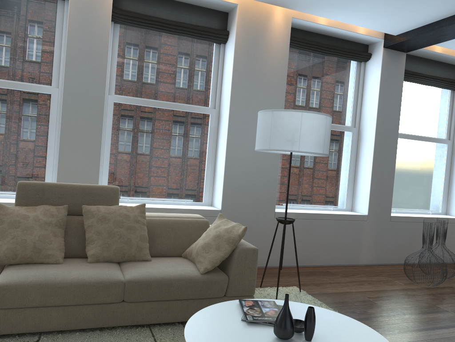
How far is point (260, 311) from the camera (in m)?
2.20
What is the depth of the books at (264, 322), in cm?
219.5
